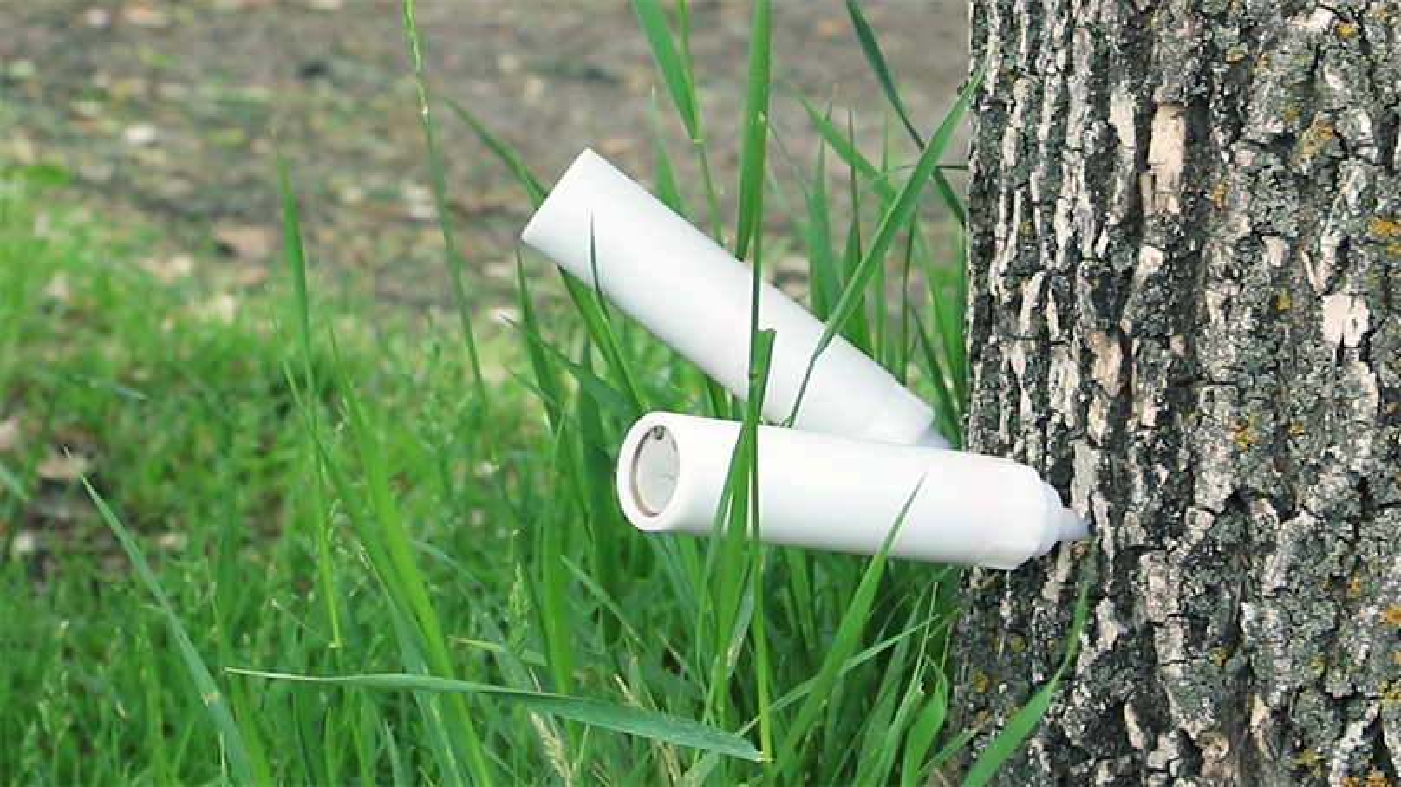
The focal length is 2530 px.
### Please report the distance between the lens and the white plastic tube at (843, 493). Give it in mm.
804 mm

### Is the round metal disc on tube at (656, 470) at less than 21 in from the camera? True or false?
false

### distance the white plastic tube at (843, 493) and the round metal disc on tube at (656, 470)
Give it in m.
0.061 m

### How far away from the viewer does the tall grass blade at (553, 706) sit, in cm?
78.1 cm

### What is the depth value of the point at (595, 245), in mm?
862 mm

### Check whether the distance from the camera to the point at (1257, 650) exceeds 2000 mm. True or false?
false

